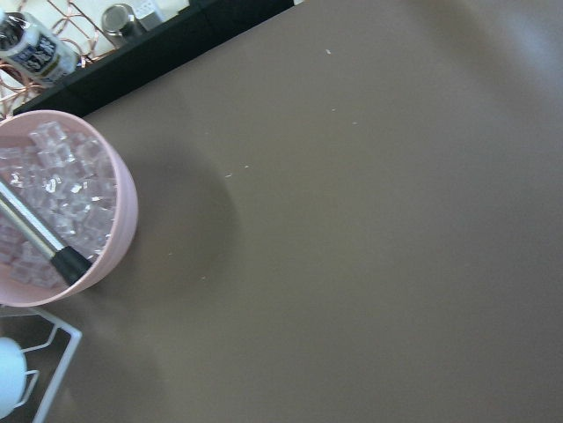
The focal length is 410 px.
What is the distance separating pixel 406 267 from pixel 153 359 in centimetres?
29.0

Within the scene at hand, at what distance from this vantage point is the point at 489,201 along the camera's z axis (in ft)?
1.35

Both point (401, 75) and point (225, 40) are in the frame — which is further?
point (225, 40)

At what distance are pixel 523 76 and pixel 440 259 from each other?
21.2 centimetres

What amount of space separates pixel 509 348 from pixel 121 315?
1.329 ft

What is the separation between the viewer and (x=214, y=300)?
1.469 feet

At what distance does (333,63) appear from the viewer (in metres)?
0.47

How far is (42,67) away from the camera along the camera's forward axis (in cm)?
50.0

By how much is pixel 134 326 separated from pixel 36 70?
332 mm

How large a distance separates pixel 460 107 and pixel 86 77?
0.43 metres

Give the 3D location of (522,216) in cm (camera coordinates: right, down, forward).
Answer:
(23.7, 0.2, 40.3)

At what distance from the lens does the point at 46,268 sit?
0.43 meters

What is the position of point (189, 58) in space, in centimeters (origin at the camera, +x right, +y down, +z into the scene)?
(-11.6, -19.5, 51.4)

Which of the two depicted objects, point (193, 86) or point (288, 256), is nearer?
point (288, 256)

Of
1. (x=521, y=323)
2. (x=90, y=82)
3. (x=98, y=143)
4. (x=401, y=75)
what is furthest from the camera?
(x=90, y=82)

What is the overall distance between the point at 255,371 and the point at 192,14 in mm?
401

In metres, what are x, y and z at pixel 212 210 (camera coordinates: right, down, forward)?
(-0.079, -0.004, 0.467)

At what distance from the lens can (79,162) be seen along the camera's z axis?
0.44 metres

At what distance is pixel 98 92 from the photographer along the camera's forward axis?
1.672 ft

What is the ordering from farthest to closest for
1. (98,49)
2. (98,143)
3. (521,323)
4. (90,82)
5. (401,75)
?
(98,49) > (90,82) > (401,75) > (98,143) > (521,323)

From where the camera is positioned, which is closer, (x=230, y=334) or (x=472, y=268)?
(x=472, y=268)

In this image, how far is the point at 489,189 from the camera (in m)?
0.41

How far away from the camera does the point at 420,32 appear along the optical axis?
45.7 centimetres
